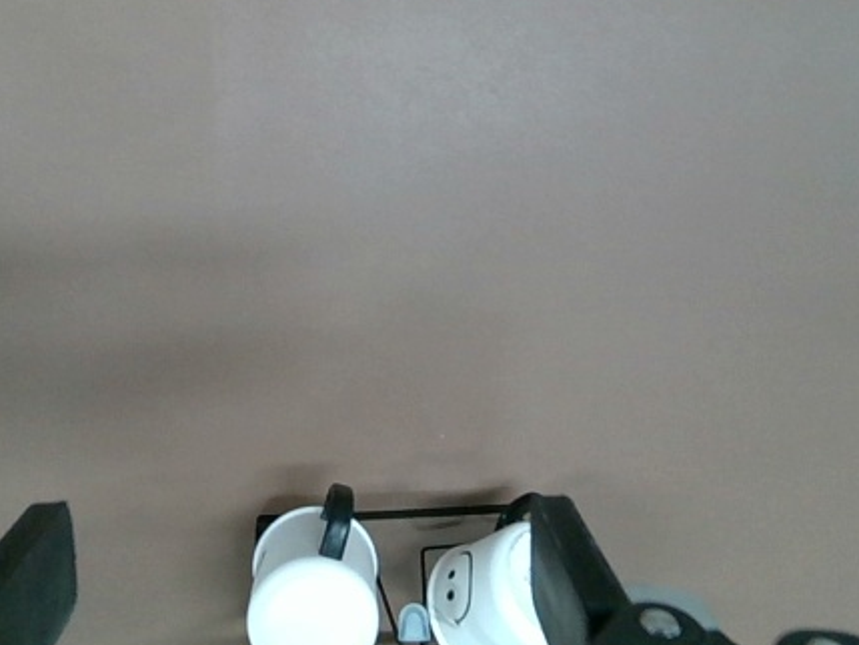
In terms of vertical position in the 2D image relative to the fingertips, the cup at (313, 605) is further down.
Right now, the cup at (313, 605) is 0.387 metres from the gripper tips.
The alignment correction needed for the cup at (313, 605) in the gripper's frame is 0.014 metres to the left and 0.223 metres down.
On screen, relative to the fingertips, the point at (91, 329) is higher.
